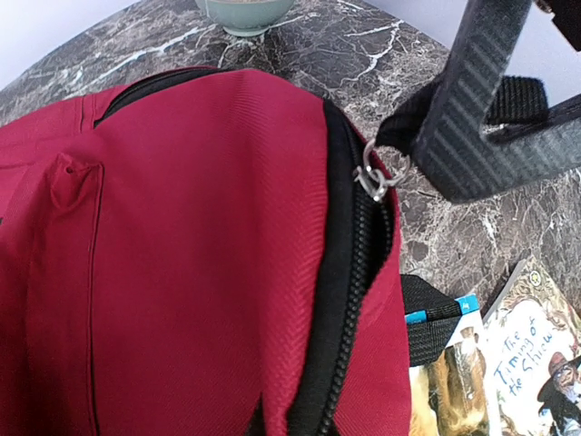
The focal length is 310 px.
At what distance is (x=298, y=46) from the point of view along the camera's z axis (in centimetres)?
29.4

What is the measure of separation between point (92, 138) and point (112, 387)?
6.48 inches

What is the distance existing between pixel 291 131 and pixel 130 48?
0.975 feet

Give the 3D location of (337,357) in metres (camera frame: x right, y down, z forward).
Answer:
(0.013, 0.033, 0.069)

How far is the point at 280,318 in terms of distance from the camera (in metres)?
0.07

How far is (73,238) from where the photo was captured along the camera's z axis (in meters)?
0.17

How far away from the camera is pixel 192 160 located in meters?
0.17

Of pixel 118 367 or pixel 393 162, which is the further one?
pixel 393 162

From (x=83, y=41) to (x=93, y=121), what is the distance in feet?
0.67

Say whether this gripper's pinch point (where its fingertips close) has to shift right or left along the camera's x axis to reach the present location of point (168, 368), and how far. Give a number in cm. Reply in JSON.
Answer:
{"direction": "left", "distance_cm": 5.8}

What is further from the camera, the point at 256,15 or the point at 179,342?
the point at 256,15

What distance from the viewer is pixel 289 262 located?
0.08 m

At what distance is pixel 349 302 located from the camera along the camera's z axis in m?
0.07

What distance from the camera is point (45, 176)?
16.2 cm

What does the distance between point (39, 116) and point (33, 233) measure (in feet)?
0.37

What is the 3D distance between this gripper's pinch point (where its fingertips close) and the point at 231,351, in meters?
0.05

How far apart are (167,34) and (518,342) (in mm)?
446

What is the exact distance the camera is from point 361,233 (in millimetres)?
79

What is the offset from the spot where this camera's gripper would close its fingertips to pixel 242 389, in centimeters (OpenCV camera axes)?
(-2.0, 2.0, 2.9)

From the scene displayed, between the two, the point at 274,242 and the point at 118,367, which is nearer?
the point at 274,242

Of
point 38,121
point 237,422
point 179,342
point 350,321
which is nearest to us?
point 350,321

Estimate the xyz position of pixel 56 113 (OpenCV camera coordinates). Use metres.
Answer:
(-0.184, -0.086, 0.197)

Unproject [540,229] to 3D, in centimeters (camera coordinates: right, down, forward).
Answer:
(24.5, 1.0, 22.5)

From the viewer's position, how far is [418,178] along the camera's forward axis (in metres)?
0.23

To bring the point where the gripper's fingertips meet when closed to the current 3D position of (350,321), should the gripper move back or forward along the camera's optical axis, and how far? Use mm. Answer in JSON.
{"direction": "back", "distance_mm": 20}

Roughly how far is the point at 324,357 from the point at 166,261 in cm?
11.3

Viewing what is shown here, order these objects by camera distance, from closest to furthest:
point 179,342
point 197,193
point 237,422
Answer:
1. point 237,422
2. point 179,342
3. point 197,193
